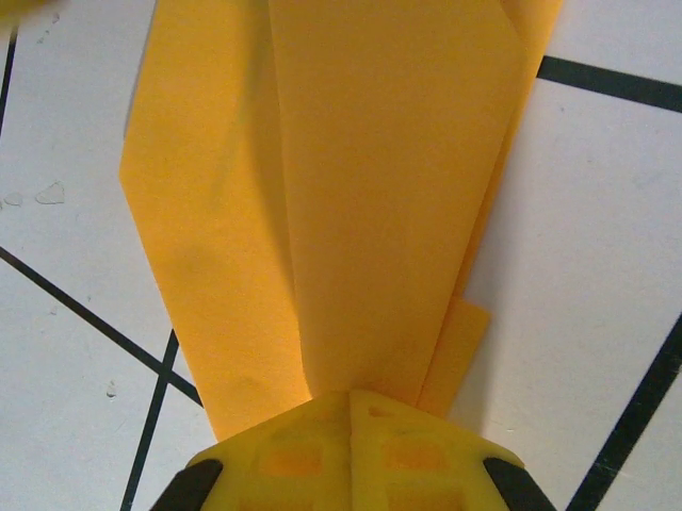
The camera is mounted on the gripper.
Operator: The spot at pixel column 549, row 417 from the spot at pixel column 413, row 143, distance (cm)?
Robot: 5.8
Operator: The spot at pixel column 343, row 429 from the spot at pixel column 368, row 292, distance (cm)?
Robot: 2.8
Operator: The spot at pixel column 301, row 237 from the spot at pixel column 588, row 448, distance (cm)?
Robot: 6.9
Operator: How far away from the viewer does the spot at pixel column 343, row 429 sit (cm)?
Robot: 7.3
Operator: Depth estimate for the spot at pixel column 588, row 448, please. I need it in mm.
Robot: 76
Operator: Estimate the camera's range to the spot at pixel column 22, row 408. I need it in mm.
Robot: 149
